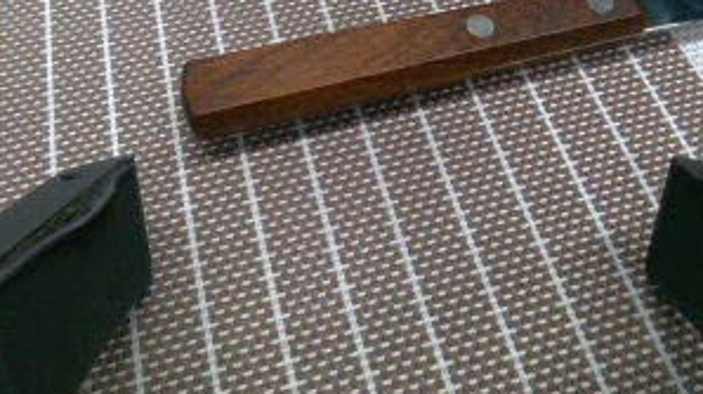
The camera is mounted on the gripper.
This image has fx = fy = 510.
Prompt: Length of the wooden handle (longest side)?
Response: It measures roughly 9.7 centimeters.

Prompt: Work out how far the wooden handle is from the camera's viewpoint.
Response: 10.0 centimeters, roughly.

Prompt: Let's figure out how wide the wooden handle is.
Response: My estimate is 1.5 centimeters.

